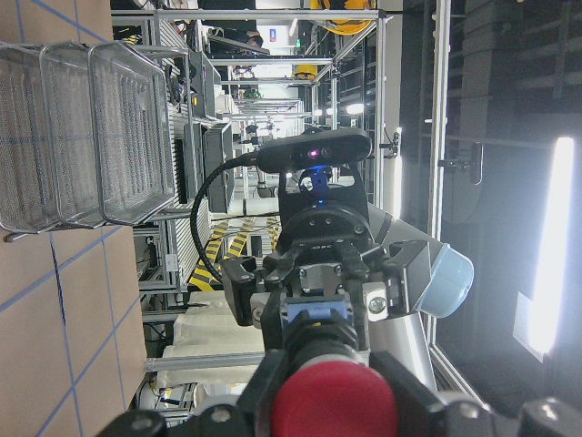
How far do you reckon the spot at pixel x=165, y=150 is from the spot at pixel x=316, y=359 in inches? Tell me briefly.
Just about 33.7 in.
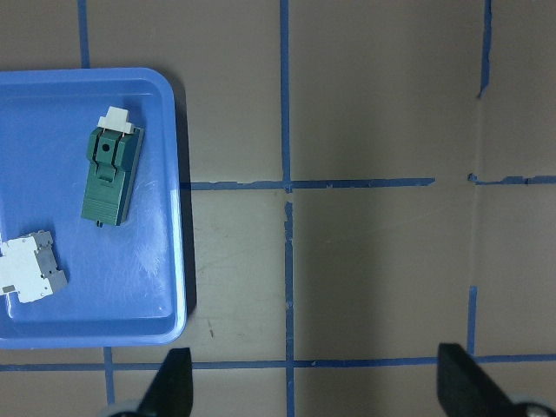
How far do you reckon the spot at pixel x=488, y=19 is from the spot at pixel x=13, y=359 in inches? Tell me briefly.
Just about 29.1 in.
